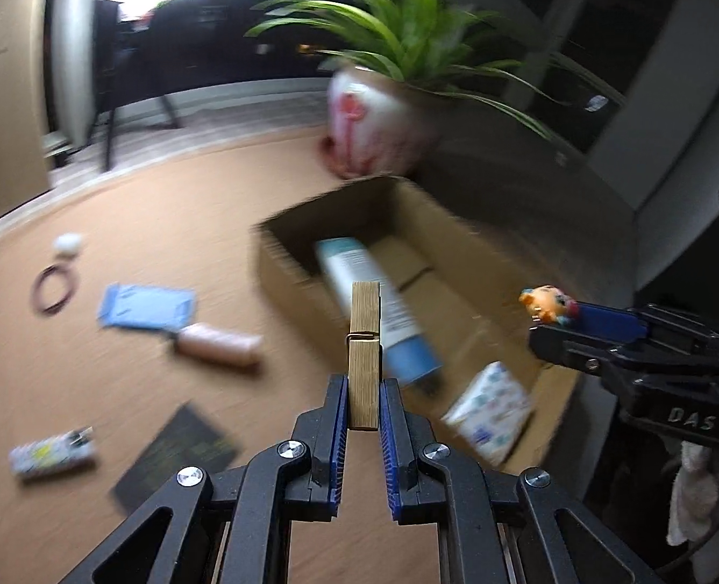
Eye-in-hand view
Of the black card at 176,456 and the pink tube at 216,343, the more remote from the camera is the pink tube.
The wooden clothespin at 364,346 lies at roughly 4.9 inches from the camera.
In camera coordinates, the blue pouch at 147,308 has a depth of 8.7 inches.
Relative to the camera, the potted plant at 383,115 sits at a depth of 12.5 inches.
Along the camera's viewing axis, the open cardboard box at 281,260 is 8.5 inches out.
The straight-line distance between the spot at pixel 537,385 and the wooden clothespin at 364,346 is 9.5 inches.
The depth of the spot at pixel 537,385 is 11.0 inches.
